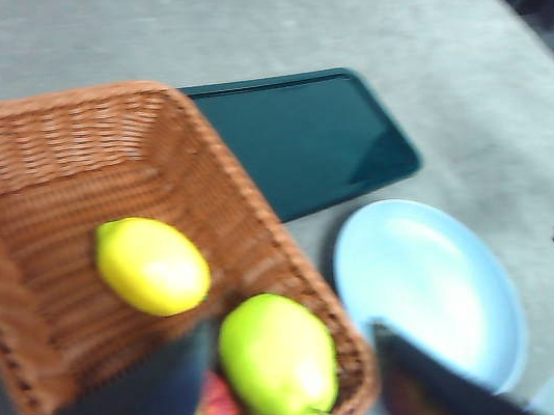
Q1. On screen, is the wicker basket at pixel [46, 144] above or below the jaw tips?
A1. above

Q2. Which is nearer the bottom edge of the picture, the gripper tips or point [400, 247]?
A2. the gripper tips

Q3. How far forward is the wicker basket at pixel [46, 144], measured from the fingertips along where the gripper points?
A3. about 23.1 cm

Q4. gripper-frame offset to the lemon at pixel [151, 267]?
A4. left: 8.9 cm, down: 5.0 cm, forward: 15.8 cm

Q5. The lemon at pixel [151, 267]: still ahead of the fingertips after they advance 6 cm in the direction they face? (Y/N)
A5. Y

